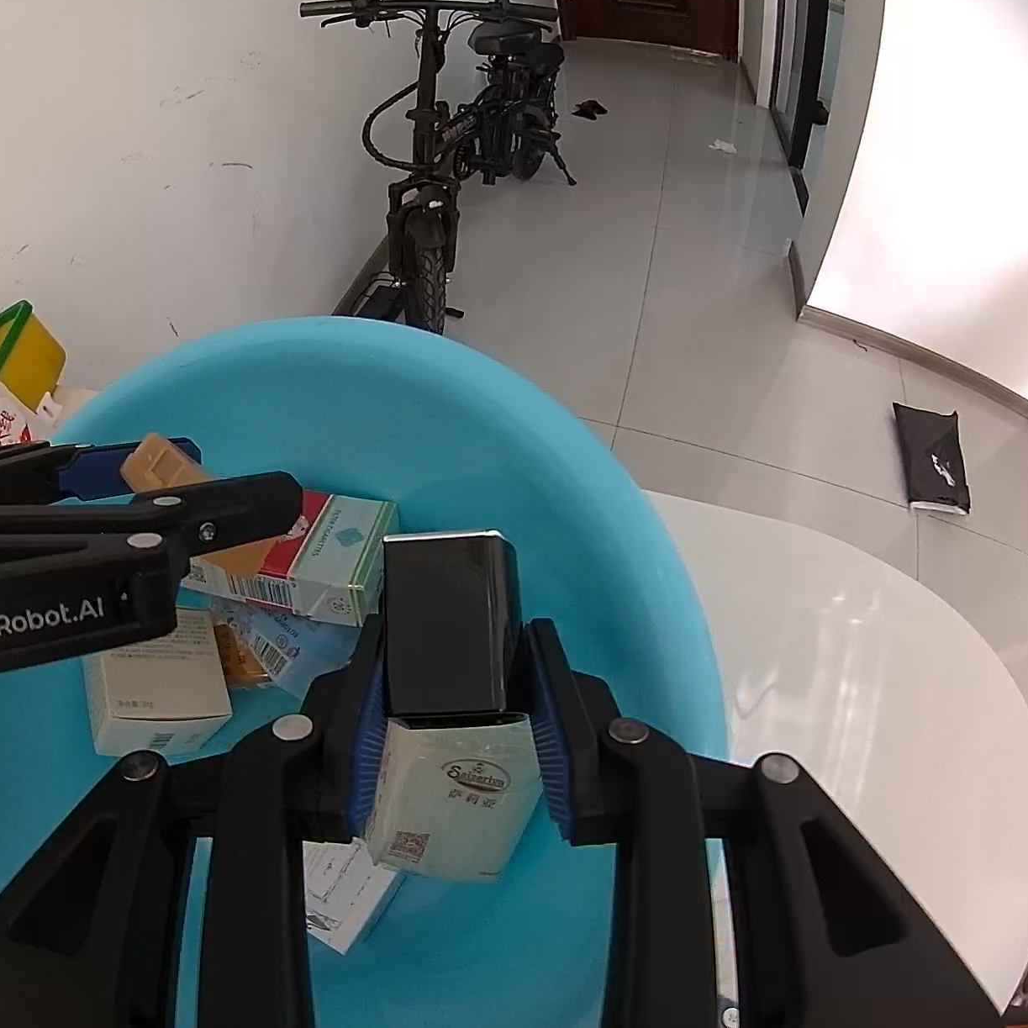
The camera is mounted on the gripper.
<question>How broad is the glossy black box? Reply in plain English.</question>
<answer>roughly 2.9 centimetres</answer>
<question>Estimate depth: the pale-green packet. Reply in plain English.</question>
<answer>Around 15.6 centimetres.</answer>
<question>Please report the distance between the lens and the glossy black box. Reply in plain English.</question>
<answer>Approximately 10.4 centimetres.</answer>
